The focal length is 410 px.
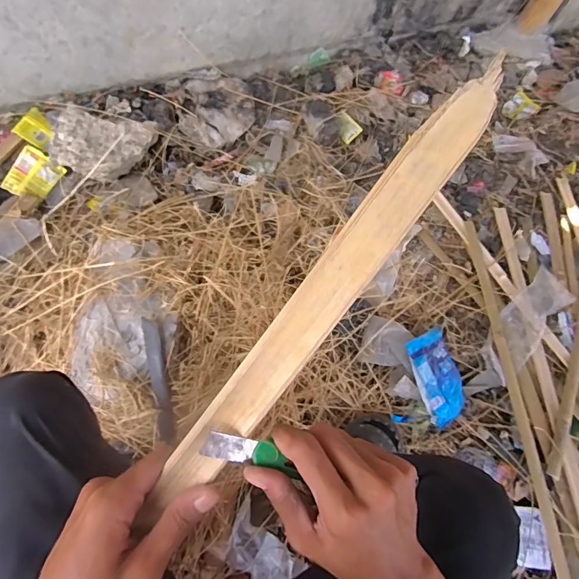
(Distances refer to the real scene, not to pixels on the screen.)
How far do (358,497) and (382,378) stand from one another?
2.178 ft

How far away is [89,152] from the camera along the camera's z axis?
0.982 meters

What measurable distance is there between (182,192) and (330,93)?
1.779ft

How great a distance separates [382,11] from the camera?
119.7 cm

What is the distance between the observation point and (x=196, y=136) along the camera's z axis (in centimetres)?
107.0

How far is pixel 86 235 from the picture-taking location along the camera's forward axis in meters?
0.942

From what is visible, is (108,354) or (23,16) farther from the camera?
(23,16)

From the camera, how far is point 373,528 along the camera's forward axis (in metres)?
0.265

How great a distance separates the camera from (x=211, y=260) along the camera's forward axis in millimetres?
873

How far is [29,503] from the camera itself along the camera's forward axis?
0.412 metres

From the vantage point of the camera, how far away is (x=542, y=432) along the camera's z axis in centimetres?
88.5

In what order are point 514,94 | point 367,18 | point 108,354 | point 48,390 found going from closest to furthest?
point 48,390 < point 108,354 < point 367,18 < point 514,94

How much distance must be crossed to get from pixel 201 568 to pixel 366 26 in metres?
1.404

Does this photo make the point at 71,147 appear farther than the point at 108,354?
Yes

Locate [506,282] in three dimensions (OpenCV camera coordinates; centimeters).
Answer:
(52.8, -1.7, 102.2)

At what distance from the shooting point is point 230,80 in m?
1.174

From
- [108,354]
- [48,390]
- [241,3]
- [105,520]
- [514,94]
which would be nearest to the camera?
[105,520]

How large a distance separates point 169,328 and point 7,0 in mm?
744

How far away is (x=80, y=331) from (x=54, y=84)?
64.8 centimetres

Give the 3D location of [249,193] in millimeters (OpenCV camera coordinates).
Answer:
(-103, -247, 1064)

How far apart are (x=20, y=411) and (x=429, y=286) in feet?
2.857

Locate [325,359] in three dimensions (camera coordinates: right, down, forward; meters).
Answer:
(0.074, 0.145, 0.855)

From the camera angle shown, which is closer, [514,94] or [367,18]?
[367,18]
